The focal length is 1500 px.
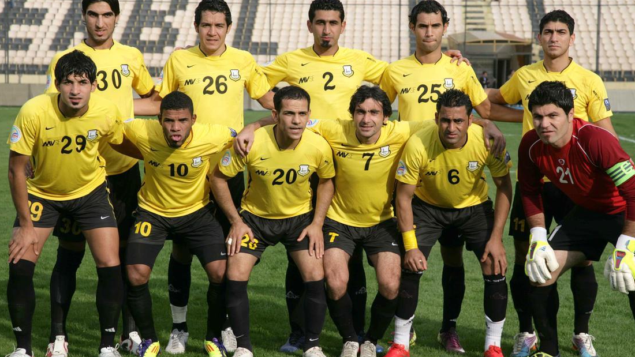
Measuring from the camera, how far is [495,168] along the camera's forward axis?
10.3 metres

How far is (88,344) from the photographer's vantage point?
36.1ft

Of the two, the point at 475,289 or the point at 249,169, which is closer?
the point at 249,169

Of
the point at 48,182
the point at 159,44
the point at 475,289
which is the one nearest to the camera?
the point at 48,182

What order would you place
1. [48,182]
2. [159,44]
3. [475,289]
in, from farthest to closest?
[159,44], [475,289], [48,182]

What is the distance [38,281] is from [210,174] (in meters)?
4.39

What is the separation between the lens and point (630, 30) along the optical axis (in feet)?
217

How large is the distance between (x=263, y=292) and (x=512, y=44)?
165 feet

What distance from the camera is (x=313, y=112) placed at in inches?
446

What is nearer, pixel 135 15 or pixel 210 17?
pixel 210 17

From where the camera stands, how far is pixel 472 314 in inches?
502

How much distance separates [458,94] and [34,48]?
57.7 m

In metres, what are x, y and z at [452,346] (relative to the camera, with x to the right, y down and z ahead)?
(0.98, 1.22, 10.91)

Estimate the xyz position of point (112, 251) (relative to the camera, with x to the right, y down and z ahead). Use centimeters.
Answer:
(-137, 49, 1007)

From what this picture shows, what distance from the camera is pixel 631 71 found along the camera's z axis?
62.7 metres

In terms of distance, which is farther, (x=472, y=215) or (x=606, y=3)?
(x=606, y=3)

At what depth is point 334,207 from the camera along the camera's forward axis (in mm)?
10757

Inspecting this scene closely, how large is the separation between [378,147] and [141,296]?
76.4 inches

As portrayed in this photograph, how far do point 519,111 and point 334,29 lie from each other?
62.2 inches

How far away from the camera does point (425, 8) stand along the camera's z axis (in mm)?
10927

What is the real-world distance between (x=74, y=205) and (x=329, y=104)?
227cm

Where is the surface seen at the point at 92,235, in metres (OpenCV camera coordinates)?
(-1.50, 0.38, 10.02)

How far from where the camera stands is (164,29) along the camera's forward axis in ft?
224
